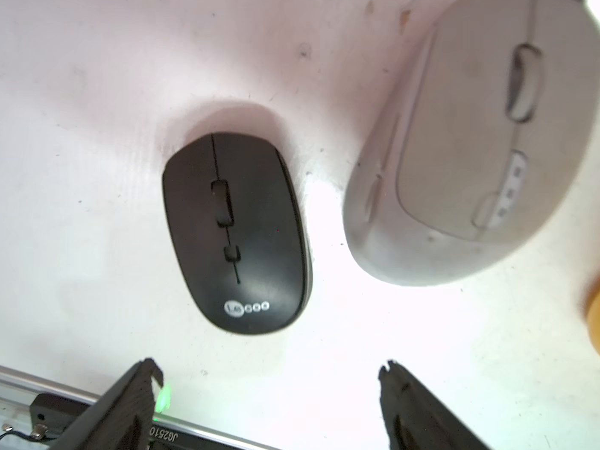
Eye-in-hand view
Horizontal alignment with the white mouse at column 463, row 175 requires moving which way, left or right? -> right
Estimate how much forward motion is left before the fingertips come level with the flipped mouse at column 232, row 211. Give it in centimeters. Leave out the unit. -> 3.9
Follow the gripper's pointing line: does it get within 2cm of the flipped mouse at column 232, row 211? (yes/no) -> No.
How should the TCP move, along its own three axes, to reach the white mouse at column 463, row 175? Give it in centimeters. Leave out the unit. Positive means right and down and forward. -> (5.8, -6.0, 1.9)
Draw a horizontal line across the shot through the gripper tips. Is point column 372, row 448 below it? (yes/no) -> Yes.
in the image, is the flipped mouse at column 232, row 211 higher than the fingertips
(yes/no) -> Yes.
